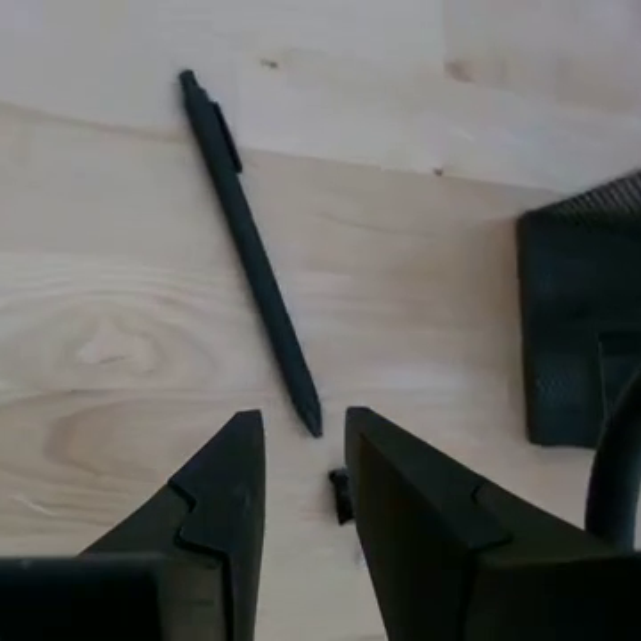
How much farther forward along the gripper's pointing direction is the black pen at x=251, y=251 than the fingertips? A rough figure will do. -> About 0.12 metres
